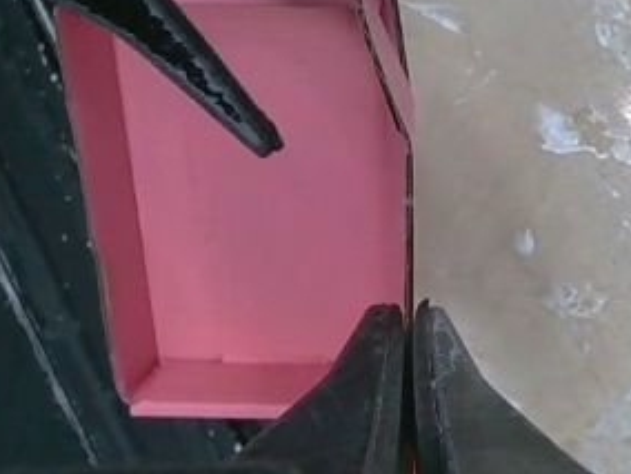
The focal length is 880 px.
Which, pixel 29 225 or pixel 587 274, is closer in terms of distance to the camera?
pixel 587 274

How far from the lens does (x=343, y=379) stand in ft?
0.339

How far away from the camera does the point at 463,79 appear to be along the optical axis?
358 millimetres

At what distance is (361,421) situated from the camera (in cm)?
8.9

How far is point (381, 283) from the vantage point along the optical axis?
265 mm

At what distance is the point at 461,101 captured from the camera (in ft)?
1.177

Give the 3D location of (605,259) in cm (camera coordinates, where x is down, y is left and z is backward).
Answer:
(0.9, -11.9, -34.8)

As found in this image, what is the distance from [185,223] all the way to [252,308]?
0.111 feet

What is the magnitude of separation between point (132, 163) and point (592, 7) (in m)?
0.199

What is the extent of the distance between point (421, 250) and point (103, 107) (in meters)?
0.164

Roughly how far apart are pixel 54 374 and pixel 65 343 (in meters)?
0.015

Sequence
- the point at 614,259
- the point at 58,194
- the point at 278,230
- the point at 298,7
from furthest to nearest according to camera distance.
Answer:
the point at 58,194 > the point at 614,259 > the point at 278,230 > the point at 298,7

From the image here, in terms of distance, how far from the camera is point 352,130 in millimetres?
241

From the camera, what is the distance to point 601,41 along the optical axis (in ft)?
1.126

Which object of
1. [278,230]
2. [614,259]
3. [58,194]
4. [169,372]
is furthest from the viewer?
[58,194]

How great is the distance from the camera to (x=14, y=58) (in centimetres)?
40.2

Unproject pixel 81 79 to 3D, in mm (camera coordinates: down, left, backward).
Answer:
(-42, 61, -238)

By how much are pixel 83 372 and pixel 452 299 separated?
16.5 cm

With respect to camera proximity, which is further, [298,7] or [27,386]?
[27,386]

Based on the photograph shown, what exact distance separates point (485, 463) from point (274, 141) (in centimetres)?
8.6

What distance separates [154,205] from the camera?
262 mm

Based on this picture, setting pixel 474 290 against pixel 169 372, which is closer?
pixel 169 372

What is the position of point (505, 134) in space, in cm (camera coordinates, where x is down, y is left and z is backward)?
(-4.2, -7.9, -35.5)
